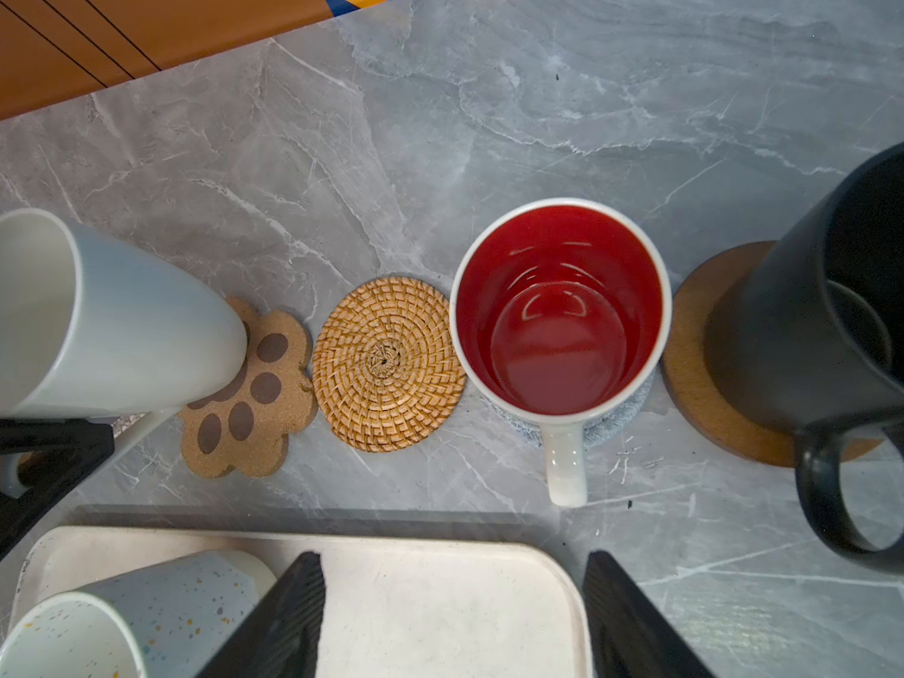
Q: Advance the TCP 10 inches along its approach direction: would it remain short of the bare round coiled rattan coaster at (388, 363)? (Y/N)
A: N
Q: Break down the path from the hand to the red-lined cup at (560, 309) into its three gripper-frame parts. Round it. Write numbers in words.
A: Right two inches, up zero inches, forward six inches
Q: is the smooth brown disc at (699, 381) left of the jaws
(Y/N)
A: N
Q: Report the horizontal and vertical correction that brings the gripper in line with the matte black mug at (890, 295). Round it. Write numbers in words.
A: Right eight inches, up one inch
Q: Left or right of the gripper: the bare round coiled rattan coaster at (388, 363)?
A: Left
Q: Hey, is the hand aimed at the grey-blue woven coaster at (606, 431) to within about 2 inches? (Y/N)
A: N
Q: Is the cork paw coaster at (249, 400) less than 4 inches from the gripper's fingertips? (Y/N)
A: N
